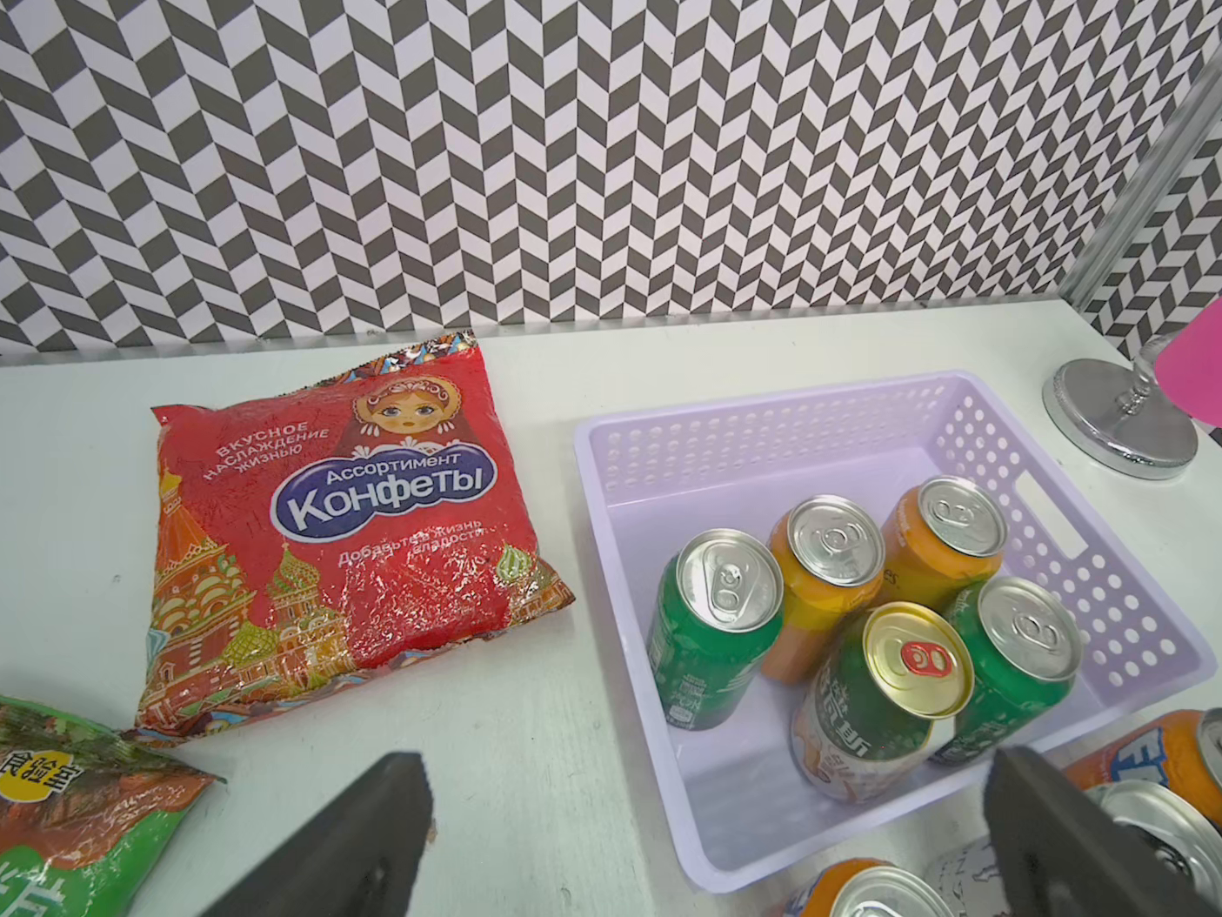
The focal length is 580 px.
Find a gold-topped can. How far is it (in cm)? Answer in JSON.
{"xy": [886, 697], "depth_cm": 27.5}
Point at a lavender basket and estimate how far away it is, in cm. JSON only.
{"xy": [684, 469], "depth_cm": 45.7}
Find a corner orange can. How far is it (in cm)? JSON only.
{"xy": [1211, 755], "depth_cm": 27.2}
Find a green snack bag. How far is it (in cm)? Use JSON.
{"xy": [23, 817], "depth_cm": 24.9}
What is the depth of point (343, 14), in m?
0.385
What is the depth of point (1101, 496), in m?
0.555
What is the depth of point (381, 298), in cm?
52.0
